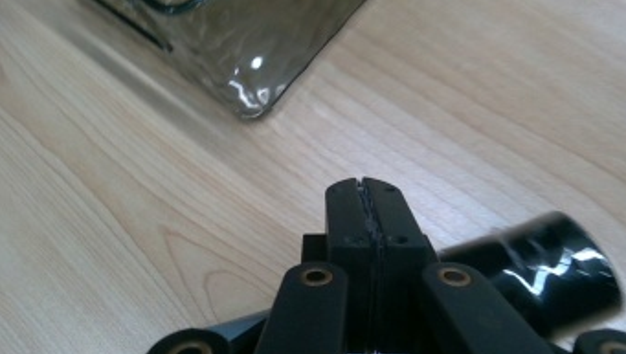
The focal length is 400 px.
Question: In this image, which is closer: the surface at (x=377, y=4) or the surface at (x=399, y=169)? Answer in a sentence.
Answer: The nearer to the camera, of the surface at (x=377, y=4) and the surface at (x=399, y=169), is the surface at (x=399, y=169).

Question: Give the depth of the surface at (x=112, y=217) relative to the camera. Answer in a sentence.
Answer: The camera sees the surface at (x=112, y=217) at a depth of 18.8 centimetres.

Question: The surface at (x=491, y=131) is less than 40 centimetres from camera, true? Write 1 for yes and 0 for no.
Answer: 1

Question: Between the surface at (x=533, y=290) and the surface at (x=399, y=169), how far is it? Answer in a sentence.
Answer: A string stretched from the surface at (x=399, y=169) to the surface at (x=533, y=290) would measure 8.5 centimetres.

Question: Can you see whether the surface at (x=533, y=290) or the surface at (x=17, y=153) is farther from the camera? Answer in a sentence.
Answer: In terms of distance to the camera, between the surface at (x=533, y=290) and the surface at (x=17, y=153) the larger belongs to the surface at (x=17, y=153).

